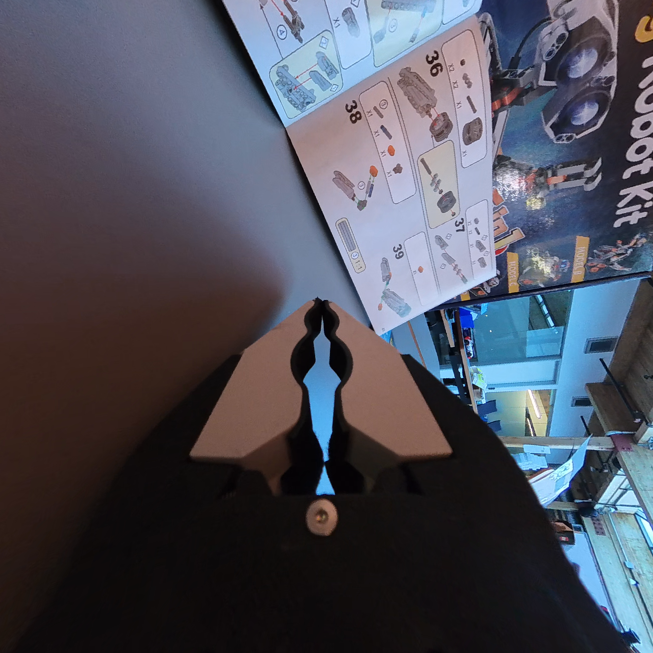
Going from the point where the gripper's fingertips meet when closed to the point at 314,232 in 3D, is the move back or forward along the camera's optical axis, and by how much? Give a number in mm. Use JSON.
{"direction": "forward", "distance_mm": 38}

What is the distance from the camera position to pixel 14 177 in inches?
2.41

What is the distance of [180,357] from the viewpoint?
3.51 inches

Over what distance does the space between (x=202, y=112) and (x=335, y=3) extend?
8.8cm

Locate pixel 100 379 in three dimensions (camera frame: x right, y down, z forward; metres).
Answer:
(-0.057, 0.013, 0.069)

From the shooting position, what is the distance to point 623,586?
463.0cm

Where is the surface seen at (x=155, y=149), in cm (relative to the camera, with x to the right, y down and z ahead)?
(-5.8, -6.0, 9.3)

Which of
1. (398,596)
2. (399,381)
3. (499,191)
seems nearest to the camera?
(398,596)

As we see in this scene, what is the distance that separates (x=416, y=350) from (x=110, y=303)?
452 millimetres

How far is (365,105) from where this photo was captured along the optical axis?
17.1 cm

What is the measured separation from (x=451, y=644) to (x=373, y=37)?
0.23 meters

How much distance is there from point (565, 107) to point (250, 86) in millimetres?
194

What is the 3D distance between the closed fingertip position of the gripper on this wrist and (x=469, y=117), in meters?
0.15

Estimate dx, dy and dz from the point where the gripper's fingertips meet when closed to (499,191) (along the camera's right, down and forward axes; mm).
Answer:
(135, -91, 59)

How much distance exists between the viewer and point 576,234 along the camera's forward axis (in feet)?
0.72

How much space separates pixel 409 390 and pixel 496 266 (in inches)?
8.98

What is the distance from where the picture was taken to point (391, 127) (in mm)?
175

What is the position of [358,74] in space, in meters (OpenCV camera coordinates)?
(0.019, -0.148, 0.162)

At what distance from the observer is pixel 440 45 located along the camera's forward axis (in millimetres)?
161

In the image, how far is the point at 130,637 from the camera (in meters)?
0.04

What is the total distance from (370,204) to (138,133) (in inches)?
5.71

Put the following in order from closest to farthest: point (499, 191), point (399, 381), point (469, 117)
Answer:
point (399, 381)
point (469, 117)
point (499, 191)

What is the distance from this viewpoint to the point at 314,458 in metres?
0.14

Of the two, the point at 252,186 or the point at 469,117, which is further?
the point at 469,117

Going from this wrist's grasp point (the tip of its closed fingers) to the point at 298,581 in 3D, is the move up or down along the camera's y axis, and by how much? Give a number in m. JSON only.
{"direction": "down", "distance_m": 0.053}

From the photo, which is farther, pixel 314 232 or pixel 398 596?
pixel 314 232

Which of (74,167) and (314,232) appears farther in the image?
(314,232)
